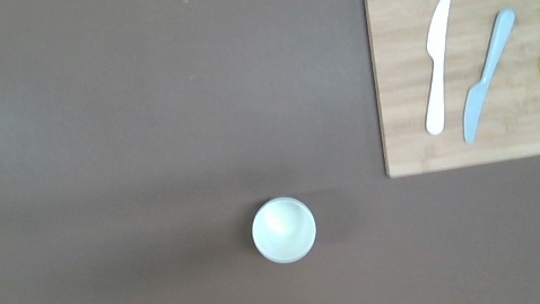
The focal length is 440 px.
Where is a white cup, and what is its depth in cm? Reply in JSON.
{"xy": [285, 224], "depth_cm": 58.3}
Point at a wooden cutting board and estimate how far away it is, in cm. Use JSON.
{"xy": [530, 118], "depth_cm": 57.9}
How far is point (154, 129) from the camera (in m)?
0.59
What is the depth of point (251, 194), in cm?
60.1
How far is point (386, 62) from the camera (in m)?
0.57
